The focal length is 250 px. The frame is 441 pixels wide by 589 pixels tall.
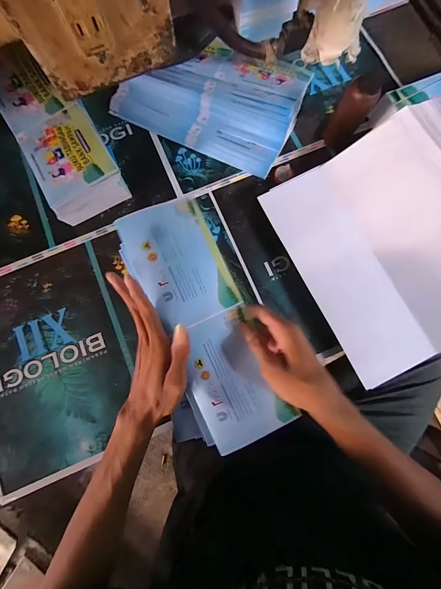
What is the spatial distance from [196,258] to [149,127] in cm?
29.7

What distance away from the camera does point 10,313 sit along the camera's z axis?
1.271 feet

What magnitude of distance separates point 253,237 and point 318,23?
1.087 feet

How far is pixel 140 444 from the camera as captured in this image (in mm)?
293

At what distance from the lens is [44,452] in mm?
348

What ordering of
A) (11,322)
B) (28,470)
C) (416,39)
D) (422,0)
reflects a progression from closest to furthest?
(28,470) < (11,322) < (416,39) < (422,0)

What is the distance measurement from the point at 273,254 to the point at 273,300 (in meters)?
0.07

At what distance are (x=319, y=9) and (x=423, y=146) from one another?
0.831ft

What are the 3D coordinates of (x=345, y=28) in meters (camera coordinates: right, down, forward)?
(0.183, -0.390, 0.365)

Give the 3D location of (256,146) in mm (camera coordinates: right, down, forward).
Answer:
(60, -248, 417)

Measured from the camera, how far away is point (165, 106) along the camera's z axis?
43.2cm

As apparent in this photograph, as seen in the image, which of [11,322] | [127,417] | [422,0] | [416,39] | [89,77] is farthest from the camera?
[422,0]

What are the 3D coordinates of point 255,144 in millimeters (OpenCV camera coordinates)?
(59, -252, 418)

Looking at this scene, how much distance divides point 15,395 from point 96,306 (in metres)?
0.17

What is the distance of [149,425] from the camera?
0.29m

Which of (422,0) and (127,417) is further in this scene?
(422,0)

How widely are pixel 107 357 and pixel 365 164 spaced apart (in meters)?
0.47

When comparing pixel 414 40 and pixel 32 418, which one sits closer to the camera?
pixel 32 418

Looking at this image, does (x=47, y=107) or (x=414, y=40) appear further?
(x=414, y=40)

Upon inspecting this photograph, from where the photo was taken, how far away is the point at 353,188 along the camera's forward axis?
0.37 meters

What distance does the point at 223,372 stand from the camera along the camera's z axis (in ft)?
0.98

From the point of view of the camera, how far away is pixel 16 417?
14.17 inches

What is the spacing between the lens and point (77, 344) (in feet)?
1.23
